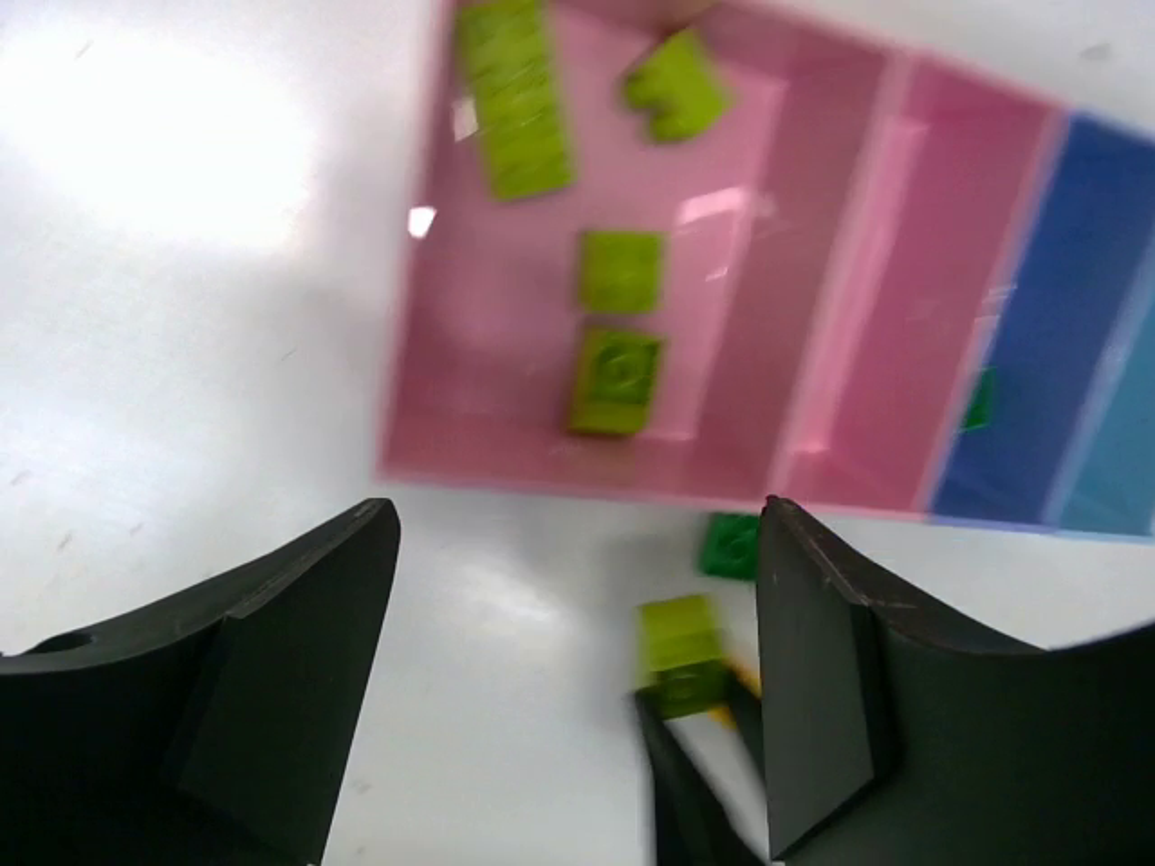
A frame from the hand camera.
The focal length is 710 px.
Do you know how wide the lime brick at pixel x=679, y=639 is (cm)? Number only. 3.4
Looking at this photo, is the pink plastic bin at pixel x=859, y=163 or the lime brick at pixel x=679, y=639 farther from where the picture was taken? lime brick
